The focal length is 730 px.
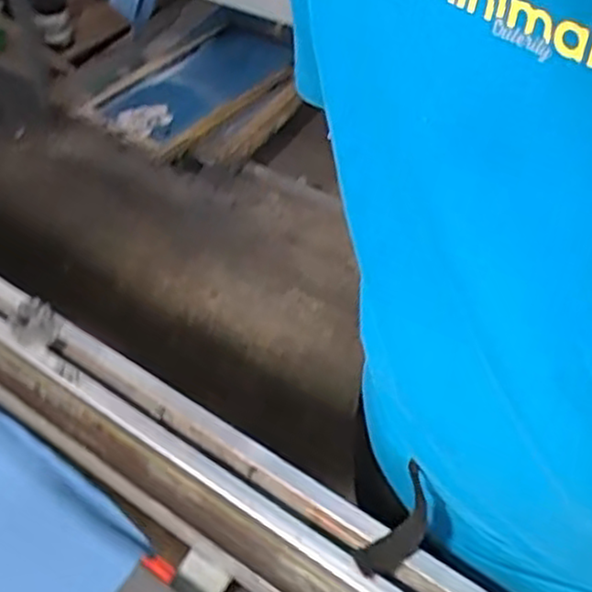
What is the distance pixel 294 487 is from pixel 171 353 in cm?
124.8

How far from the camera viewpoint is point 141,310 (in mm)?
1855

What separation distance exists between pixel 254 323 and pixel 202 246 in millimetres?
339

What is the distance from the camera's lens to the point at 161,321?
1837mm

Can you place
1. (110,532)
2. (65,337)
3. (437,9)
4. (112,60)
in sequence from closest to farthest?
(437,9) < (110,532) < (65,337) < (112,60)

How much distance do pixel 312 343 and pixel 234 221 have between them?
0.517 m

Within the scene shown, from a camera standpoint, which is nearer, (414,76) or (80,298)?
(414,76)

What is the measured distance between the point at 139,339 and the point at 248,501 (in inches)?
50.56

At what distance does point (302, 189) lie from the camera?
6.687ft

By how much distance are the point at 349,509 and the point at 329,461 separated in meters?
0.903

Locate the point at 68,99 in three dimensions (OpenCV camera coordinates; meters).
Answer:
(-0.703, -0.607, 2.185)

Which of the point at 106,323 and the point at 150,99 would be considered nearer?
the point at 106,323

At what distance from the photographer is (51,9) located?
96.64 inches

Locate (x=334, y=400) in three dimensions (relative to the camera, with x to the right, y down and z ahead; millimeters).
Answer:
(79, 218, 1550)

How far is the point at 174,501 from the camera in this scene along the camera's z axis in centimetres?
59.8

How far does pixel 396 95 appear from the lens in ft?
0.996

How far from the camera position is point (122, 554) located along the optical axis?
1.962 ft

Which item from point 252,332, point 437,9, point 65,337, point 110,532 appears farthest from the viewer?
point 252,332

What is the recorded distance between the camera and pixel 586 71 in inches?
9.01

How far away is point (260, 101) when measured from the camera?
2.112 metres

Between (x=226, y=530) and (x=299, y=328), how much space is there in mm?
1185

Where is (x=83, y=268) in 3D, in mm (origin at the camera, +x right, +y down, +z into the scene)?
(-566, -72, 1910)

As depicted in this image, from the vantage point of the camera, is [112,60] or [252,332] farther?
[112,60]
